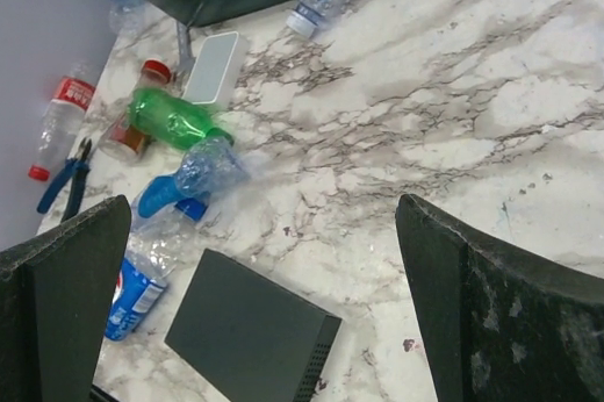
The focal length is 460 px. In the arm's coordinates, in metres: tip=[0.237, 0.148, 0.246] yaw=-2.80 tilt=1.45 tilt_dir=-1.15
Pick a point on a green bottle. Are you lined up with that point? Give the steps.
Green bottle: at (175, 121)
Spot straight below the gripper: (475, 319)
Offset right in the picture: about -0.268 m
Offset up in the picture: about 0.246 m
Picture right, in the arm's axes = (cos(yaw), sin(yaw)) = (cos(-2.80), sin(-2.80)) = (-0.942, -0.335)
Picture up, in the arm's axes = (-sin(yaw), cos(yaw)) = (0.335, -0.942)
Move = offset right * picture right + offset up * picture up = -0.268 * (-0.942, -0.335) + 0.246 * (0.335, -0.942) = (0.335, -0.142) m
Target = tip + move = (0.237, 0.148) + (0.335, -0.142) = (0.572, 0.006) m
Length of the move = sqrt(0.335^2 + (-0.142)^2) = 0.364 m
Lined up (within 0.02 m)? 0.364 >= 0.02, so no
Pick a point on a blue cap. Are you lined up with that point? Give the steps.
Blue cap: at (194, 208)
Spot straight below the gripper: (475, 319)
Offset right in the picture: about -0.265 m
Offset up in the picture: about 0.148 m
Picture right, in the arm's axes = (cos(yaw), sin(yaw)) = (cos(-2.80), sin(-2.80)) = (-0.942, -0.335)
Picture up, in the arm's axes = (-sin(yaw), cos(yaw)) = (0.335, -0.942)
Move = offset right * picture right + offset up * picture up = -0.265 * (-0.942, -0.335) + 0.148 * (0.335, -0.942) = (0.299, -0.051) m
Target = tip + move = (0.237, 0.148) + (0.299, -0.051) = (0.536, 0.097) m
Length of the move = sqrt(0.299^2 + (-0.051)^2) = 0.303 m
Lined up (within 0.02 m)? 0.303 >= 0.02, so no
